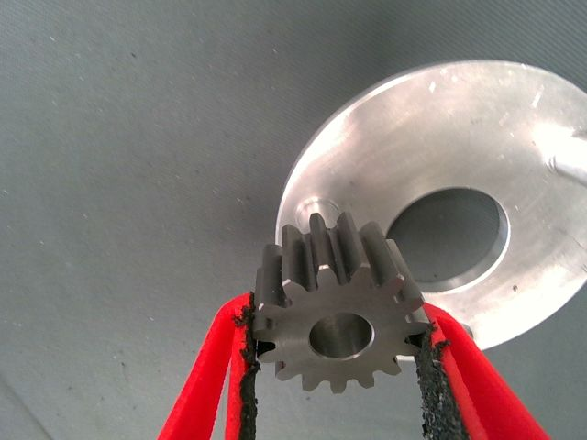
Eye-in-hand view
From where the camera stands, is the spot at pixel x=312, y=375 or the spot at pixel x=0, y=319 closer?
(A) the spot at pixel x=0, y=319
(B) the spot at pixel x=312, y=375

B

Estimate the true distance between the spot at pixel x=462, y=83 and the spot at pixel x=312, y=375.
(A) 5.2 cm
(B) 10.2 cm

B

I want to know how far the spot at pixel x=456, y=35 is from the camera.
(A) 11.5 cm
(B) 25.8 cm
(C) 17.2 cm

A

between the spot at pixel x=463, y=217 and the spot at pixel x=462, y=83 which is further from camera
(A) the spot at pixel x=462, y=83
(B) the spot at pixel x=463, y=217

B

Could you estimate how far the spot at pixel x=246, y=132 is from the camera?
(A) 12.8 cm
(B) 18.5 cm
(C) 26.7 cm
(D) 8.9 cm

A

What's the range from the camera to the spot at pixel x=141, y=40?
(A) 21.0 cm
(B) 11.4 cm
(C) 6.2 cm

B

